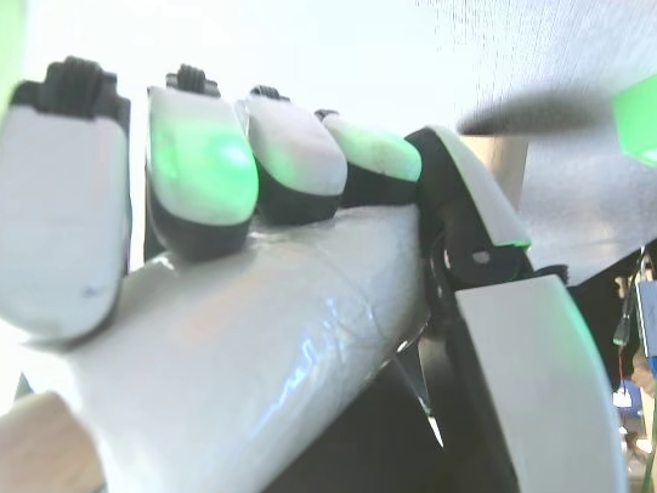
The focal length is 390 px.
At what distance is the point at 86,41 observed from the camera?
130 mm

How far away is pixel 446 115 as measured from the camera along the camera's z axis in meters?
0.19

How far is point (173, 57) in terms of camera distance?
0.14 m

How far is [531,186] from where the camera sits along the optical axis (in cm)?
26.2

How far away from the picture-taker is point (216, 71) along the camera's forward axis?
0.15 meters

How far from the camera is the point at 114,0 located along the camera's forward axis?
11.8 cm

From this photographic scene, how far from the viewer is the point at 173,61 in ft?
0.46

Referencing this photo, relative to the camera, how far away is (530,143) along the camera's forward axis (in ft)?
0.70
